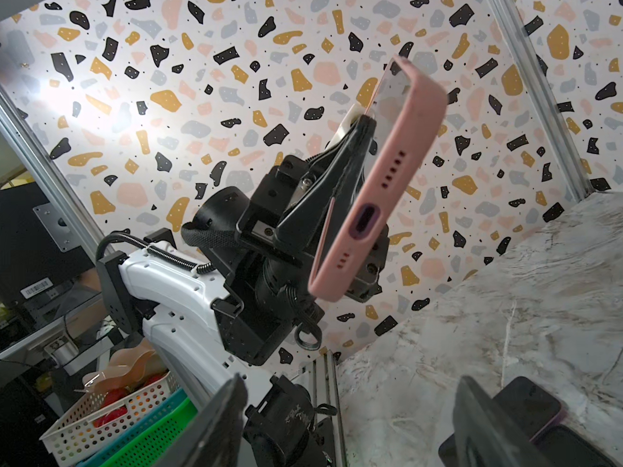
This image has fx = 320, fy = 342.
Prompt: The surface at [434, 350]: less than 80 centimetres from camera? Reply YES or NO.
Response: YES.

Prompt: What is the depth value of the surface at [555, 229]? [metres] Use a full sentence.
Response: The range from the camera to the surface at [555, 229] is 0.631 metres.

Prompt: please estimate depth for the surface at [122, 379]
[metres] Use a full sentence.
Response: The range from the camera to the surface at [122, 379] is 0.851 metres.

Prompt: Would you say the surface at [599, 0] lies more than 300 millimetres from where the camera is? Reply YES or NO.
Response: YES.

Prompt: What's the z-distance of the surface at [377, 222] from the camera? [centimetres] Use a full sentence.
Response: The z-distance from the camera to the surface at [377, 222] is 8.9 centimetres.

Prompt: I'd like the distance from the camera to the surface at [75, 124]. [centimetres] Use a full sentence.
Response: The distance between the lens and the surface at [75, 124] is 72.4 centimetres.

